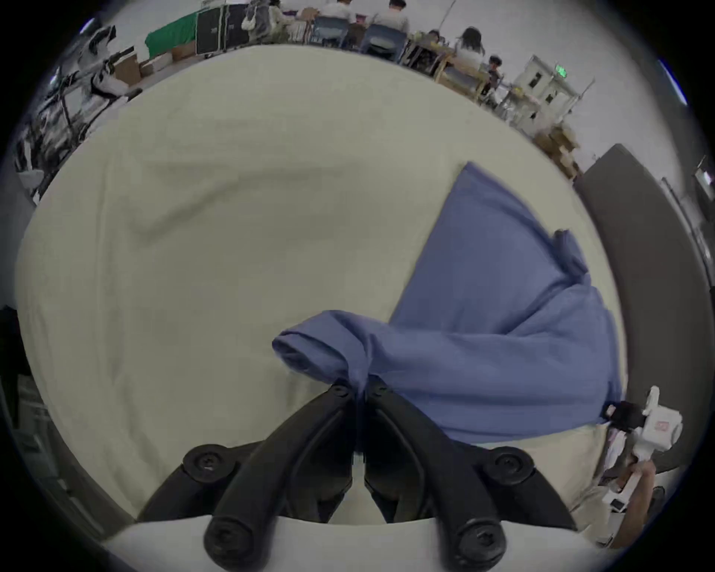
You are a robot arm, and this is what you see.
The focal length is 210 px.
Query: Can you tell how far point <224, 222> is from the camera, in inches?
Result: 6.1
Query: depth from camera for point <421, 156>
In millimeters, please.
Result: 264
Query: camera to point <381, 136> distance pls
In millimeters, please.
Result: 261
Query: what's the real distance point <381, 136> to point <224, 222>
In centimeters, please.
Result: 24.8
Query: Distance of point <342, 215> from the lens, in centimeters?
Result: 18.6
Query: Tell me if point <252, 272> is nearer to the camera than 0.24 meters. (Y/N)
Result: Y.
